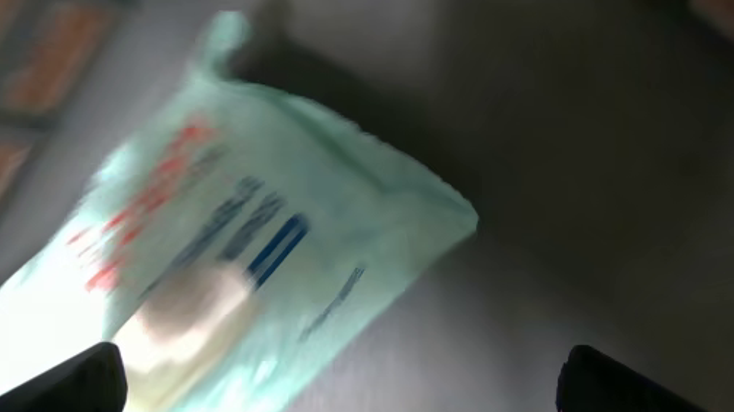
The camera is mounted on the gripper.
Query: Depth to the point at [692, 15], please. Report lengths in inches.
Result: 4.1 in
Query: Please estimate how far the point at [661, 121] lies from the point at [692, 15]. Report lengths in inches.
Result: 0.9 in
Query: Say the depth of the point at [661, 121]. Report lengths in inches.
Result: 4.6 in
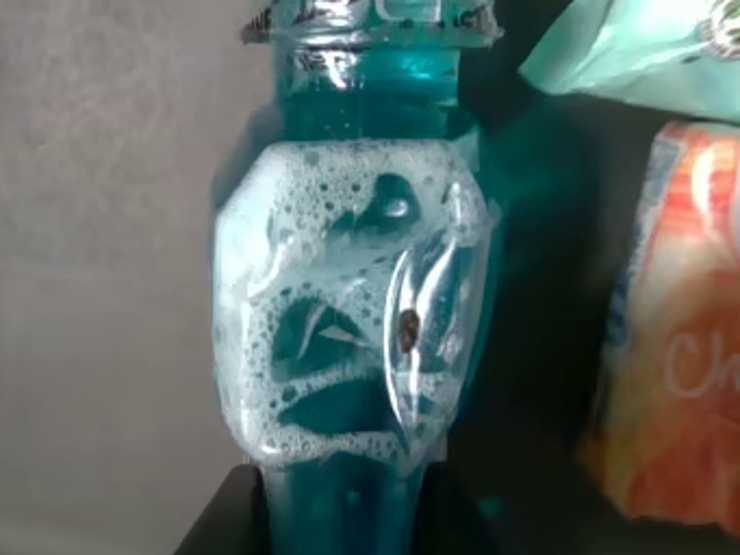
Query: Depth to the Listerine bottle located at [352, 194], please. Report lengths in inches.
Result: 2.9 in
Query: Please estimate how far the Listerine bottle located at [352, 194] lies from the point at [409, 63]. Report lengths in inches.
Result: 0.6 in
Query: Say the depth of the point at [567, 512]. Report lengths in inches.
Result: 6.5 in
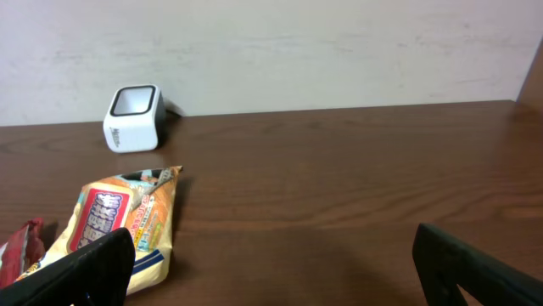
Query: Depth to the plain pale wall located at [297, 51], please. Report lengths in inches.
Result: 20.8 in
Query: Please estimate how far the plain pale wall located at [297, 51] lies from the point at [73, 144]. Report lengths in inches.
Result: 18.3 in
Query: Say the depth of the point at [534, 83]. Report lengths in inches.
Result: 21.0 in
